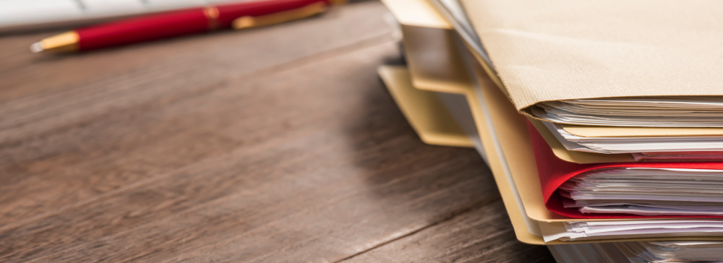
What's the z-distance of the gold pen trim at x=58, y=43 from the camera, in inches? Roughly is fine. I'd say 11 inches.
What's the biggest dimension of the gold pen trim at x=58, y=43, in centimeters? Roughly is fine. I'd put the gold pen trim at x=58, y=43 at 2 centimeters.
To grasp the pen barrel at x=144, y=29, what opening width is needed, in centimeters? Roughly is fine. 1 centimeter or so.
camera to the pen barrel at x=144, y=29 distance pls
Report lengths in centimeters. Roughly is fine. It's 28 centimeters away.
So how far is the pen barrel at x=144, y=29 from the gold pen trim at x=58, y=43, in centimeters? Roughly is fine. Best guess: 3 centimeters.
